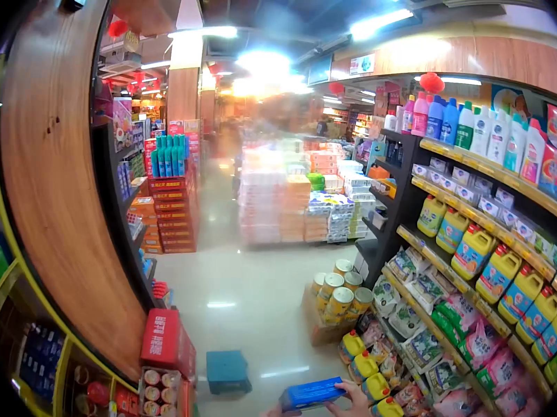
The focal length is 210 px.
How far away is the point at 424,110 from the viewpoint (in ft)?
2.775

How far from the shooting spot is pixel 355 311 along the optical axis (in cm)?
128.4

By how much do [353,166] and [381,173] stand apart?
2549 mm

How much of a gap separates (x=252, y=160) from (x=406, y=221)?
5.541 ft

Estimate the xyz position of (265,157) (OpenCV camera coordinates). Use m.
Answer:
(-0.147, -0.570, 2.326)

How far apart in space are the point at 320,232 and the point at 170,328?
2.000m

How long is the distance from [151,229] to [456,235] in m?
2.816

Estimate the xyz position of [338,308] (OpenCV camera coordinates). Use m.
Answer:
(0.421, 0.707, 1.349)

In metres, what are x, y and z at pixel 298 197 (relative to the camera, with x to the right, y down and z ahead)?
(0.213, -0.121, 2.283)

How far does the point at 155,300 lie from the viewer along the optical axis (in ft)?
3.611

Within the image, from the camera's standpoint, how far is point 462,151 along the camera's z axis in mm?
661

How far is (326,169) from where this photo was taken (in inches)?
112.07

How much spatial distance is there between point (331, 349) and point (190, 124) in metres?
3.788

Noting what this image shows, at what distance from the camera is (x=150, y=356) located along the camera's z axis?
75.5cm

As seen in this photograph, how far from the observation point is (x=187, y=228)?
7.220 ft

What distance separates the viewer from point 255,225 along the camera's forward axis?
89.05 inches

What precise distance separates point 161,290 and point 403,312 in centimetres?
153.5

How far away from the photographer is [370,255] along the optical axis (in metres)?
1.318
